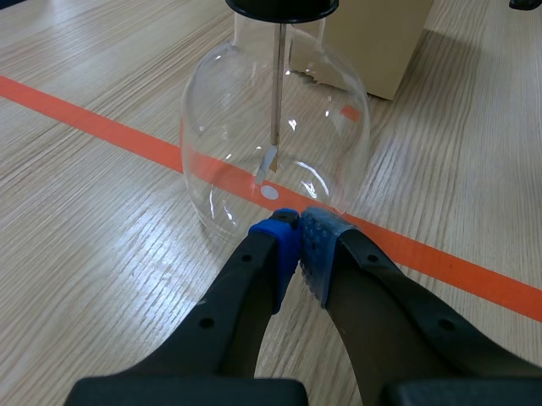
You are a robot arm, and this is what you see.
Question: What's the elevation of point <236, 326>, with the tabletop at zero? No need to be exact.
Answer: 9 cm

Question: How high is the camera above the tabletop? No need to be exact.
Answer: 16 cm

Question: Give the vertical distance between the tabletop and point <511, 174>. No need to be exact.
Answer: 0 cm

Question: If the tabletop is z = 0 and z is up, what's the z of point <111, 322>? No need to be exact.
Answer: 0 cm

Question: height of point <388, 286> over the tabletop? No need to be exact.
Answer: 9 cm

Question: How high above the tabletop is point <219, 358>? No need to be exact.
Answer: 10 cm

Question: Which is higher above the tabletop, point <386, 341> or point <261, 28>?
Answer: point <261, 28>

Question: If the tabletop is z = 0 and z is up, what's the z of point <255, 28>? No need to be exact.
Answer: 11 cm

